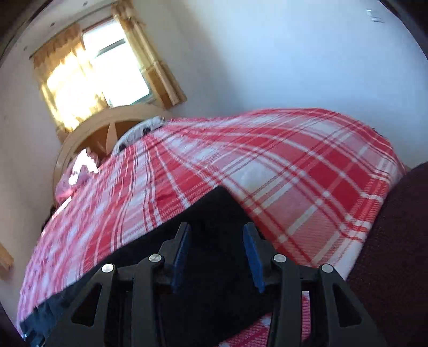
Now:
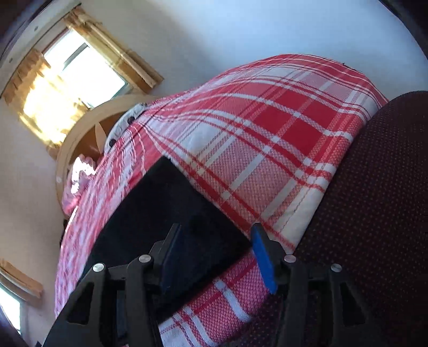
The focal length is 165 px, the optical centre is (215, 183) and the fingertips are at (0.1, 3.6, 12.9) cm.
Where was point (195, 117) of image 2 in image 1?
[243, 151]
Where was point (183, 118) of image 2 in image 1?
[224, 148]
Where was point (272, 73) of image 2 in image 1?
[318, 128]
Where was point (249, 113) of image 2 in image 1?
[304, 164]
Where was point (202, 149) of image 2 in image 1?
[258, 188]
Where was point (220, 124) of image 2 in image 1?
[275, 167]
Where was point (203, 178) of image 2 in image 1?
[259, 218]
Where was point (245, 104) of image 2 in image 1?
[299, 154]
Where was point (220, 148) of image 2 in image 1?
[277, 191]
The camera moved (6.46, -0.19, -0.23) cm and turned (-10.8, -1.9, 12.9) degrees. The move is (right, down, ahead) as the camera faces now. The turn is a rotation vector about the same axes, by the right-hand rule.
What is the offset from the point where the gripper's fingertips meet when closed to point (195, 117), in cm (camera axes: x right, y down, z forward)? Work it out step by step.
In image 1: (243, 151)
Lens distortion: small
With the camera's turn undone = (243, 151) rotated by (10.8, 1.9, -12.9) degrees = (238, 110)
Parallax in x = 238 - 195 = 43 px
Pixels from centre = 238 - 215 = 23 px
Depth = (focal length * move right - pixels from centre * move ahead) / parallax = (165 * 6.46 - 23 * (-0.23)) / 43 = (1065.9 - (-5.29)) / 43 = 1071.19 / 43 = 24.9 cm
Right of the camera: about -3.2 cm
Down from the camera: about -10.8 cm
Offset = (right, down, depth) - fingertips = (-3.2, -10.8, 24.9) - (0.1, 3.6, 12.9) = (-3.3, -14.4, 12.0) cm
If I closed now, would that point be between the fingertips? no
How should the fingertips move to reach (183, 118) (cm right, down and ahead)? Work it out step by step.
In image 1: (224, 148)
Lens distortion: small
With the camera's turn undone = (224, 148) rotated by (10.8, 1.9, -12.9) degrees = (218, 112)
Parallax in x = 218 - 183 = 35 px
Pixels from centre = 218 - 215 = 3 px
Depth = (focal length * move right - pixels from centre * move ahead) / parallax = (165 * 6.46 - 3 * (-0.23)) / 35 = (1065.9 - (-0.69)) / 35 = 1066.59 / 35 = 30.5 cm
Right of the camera: about -6.4 cm
Down from the camera: about -13.1 cm
Offset = (right, down, depth) - fingertips = (-6.4, -13.1, 30.5) - (0.1, 3.6, 12.9) = (-6.5, -16.7, 17.6) cm
If I closed now, would that point be between the fingertips? no
